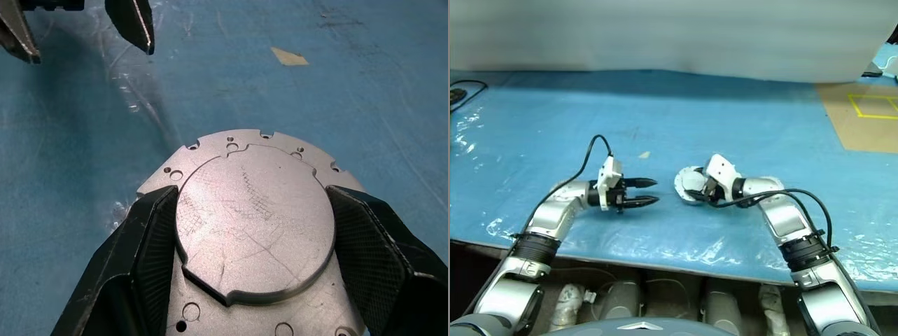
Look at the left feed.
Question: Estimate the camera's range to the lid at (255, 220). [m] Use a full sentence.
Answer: In camera coordinates, the lid at (255, 220) has a depth of 0.090 meters.

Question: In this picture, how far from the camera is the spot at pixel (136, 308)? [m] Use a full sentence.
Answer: Looking through the camera, the spot at pixel (136, 308) is about 0.062 meters away.

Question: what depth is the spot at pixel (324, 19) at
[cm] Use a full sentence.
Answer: The spot at pixel (324, 19) has a depth from the camera of 28.1 centimeters.

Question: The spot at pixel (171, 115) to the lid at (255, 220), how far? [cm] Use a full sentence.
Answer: The lid at (255, 220) lies at a distance from the spot at pixel (171, 115) of about 10.9 centimeters.

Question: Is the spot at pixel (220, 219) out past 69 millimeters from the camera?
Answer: Yes.

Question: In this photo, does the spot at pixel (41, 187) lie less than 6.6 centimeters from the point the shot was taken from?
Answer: No.

